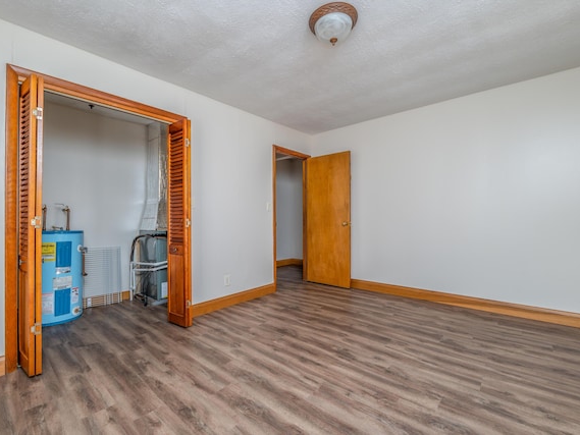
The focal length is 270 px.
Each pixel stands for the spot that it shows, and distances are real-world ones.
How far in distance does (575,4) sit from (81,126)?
15.8 feet

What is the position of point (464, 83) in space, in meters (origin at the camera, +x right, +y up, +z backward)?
(1.88, 1.45, -2.93)

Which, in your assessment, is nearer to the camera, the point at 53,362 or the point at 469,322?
the point at 53,362

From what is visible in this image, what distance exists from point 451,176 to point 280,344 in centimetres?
284

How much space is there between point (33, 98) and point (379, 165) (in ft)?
12.3

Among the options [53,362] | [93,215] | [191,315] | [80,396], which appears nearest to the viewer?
[80,396]

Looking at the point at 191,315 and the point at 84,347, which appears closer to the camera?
the point at 84,347

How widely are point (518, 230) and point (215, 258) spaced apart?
3.40 meters

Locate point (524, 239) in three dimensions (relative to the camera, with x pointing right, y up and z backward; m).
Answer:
(2.52, -0.24, -2.92)

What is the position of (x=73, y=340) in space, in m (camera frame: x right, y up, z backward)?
(-1.89, -1.08, -2.35)

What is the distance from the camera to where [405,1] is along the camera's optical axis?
1.77 meters

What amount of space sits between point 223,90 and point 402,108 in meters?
2.31

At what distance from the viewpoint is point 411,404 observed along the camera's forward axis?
1540mm

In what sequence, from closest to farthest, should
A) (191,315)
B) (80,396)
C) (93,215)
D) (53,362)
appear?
(80,396) < (53,362) < (191,315) < (93,215)

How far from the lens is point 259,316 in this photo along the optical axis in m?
2.95

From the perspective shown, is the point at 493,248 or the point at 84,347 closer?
the point at 84,347

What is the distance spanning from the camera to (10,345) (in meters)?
1.87

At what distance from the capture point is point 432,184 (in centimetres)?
352

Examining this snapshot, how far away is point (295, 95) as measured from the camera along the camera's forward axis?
10.3 feet

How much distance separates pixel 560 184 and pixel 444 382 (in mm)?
2442

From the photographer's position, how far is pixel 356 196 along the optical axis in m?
4.20

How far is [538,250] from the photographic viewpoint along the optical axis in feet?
9.34

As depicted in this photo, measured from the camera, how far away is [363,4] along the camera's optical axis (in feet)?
5.85
